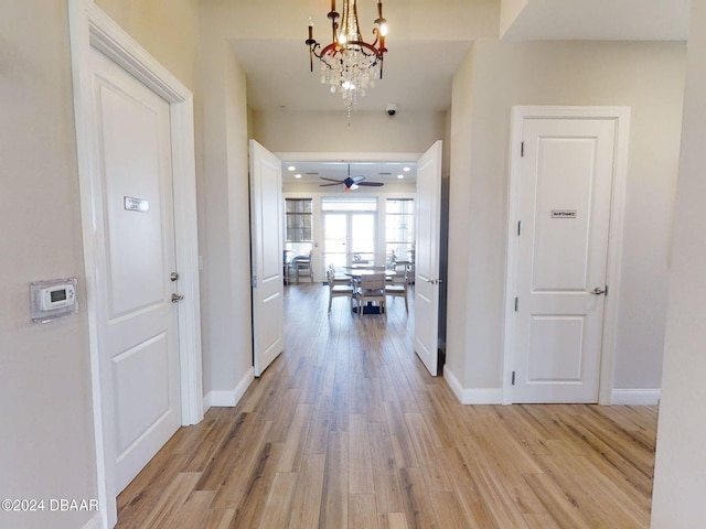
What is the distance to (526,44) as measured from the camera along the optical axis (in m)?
2.45

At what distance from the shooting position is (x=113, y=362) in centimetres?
167

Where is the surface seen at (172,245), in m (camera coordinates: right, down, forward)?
(-1.25, -0.13, 2.20)

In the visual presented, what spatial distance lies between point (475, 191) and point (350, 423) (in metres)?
2.04

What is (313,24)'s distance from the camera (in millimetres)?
2439

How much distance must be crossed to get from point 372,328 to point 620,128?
3599 mm

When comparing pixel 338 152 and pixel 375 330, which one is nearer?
pixel 338 152

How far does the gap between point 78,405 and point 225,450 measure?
39.5 inches

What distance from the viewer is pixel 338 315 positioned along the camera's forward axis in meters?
5.71

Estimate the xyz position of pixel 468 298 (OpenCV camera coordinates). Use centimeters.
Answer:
(94, 28, 261)

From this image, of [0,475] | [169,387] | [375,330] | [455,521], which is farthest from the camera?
[375,330]

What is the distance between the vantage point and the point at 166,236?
2129 mm

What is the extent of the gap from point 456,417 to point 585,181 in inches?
82.5

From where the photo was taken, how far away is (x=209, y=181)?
98.7 inches

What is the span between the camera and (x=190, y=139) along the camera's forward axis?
88.0 inches

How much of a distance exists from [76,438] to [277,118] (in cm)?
344

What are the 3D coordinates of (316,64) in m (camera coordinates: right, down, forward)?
(-0.32, -1.74, 2.77)

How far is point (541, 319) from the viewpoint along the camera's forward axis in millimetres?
2594

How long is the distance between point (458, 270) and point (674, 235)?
181cm

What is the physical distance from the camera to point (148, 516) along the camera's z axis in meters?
1.57

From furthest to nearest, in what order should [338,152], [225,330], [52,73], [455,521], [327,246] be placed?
[327,246]
[338,152]
[225,330]
[455,521]
[52,73]

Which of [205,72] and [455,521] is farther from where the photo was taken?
[205,72]

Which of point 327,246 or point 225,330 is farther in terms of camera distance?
point 327,246
